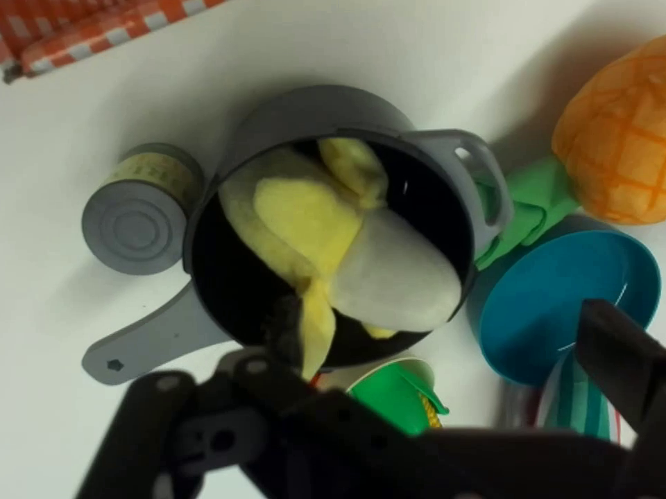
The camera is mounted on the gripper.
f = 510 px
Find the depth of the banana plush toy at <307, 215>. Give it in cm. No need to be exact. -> 20
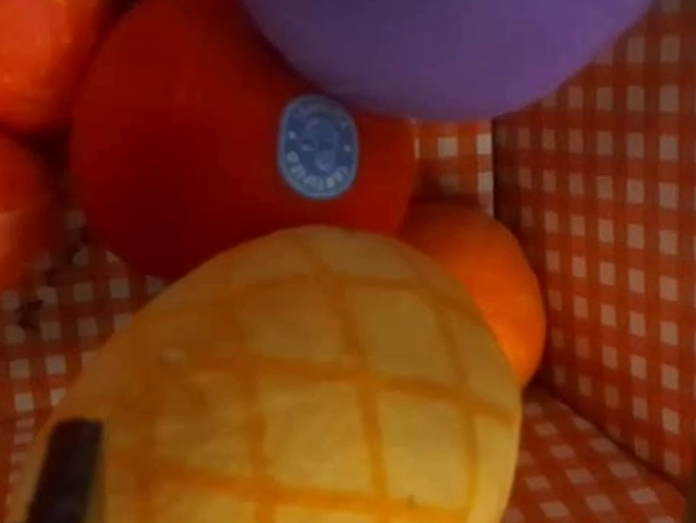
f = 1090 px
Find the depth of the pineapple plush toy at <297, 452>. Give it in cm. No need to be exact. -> 17
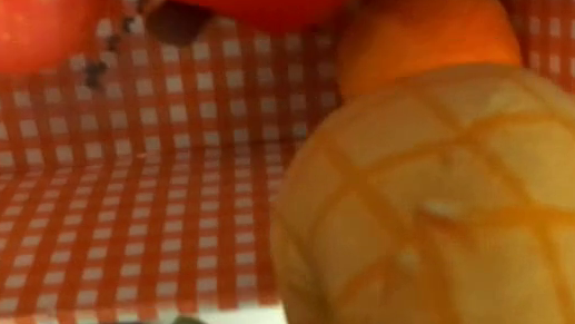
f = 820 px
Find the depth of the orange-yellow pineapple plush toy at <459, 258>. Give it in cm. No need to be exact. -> 12
